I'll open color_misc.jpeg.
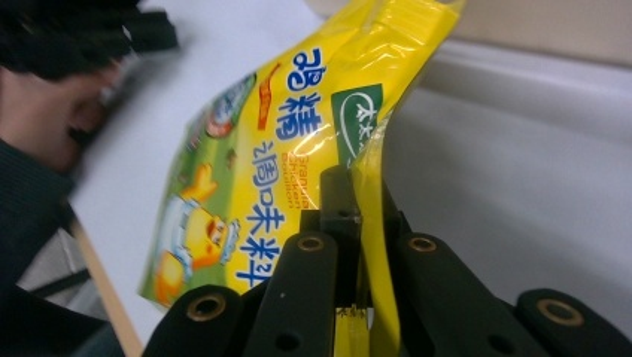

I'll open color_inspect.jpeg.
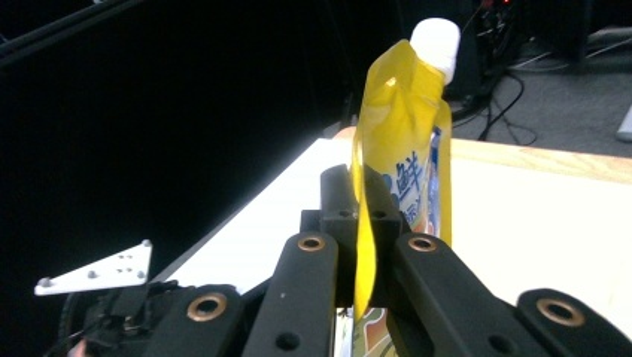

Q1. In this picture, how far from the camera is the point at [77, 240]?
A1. ~86.5 centimeters

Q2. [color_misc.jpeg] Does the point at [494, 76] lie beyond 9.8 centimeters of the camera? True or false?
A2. true

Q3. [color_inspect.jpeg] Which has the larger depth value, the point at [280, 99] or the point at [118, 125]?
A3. the point at [280, 99]

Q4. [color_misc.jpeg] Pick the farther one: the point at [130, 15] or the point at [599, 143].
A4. the point at [130, 15]

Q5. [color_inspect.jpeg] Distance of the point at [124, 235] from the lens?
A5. ~94.5 centimeters

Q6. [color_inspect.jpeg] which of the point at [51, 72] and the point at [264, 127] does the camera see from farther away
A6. the point at [264, 127]

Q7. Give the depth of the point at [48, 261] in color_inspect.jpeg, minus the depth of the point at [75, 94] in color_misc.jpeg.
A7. 55.5 centimeters

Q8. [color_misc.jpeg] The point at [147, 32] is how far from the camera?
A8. ~29.4 centimeters

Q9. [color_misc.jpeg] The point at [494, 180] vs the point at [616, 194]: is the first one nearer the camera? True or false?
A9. false

